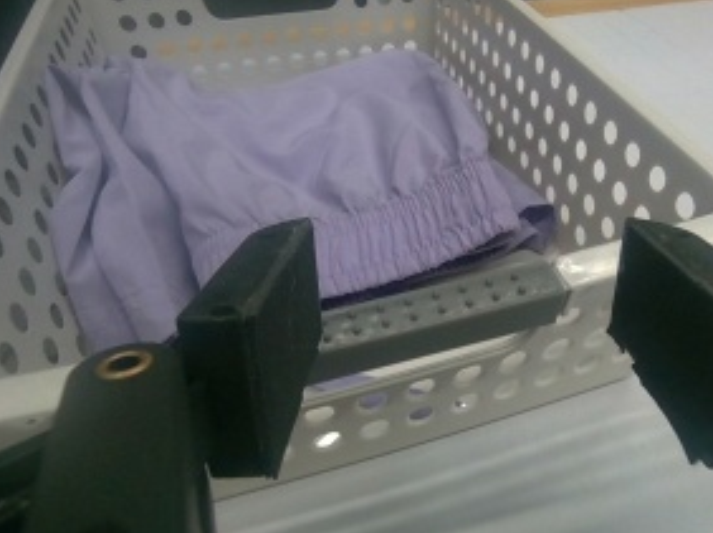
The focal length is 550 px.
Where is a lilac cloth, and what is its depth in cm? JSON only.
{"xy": [347, 147], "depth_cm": 25.3}
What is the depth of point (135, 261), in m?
0.188
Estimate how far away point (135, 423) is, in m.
0.063
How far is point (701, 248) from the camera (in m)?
0.094
